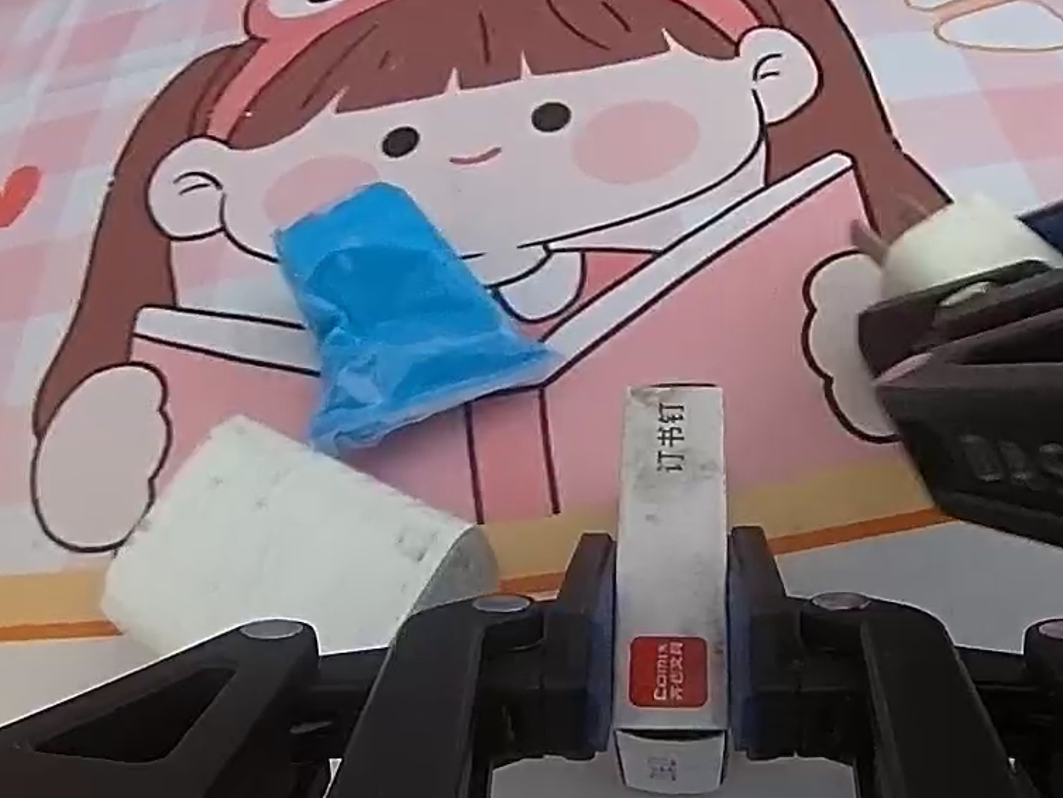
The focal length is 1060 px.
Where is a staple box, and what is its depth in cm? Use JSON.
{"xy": [670, 571], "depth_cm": 13.1}
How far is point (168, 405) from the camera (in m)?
0.20
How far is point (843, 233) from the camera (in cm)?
22.2
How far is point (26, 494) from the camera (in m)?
0.19
